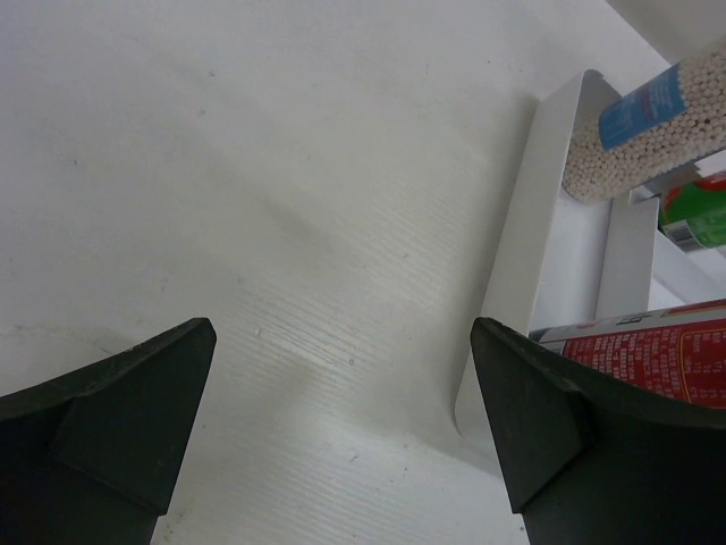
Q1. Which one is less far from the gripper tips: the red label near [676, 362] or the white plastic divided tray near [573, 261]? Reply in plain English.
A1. Relative to the fingertips, the closer of the red label near [676, 362] and the white plastic divided tray near [573, 261] is the red label.

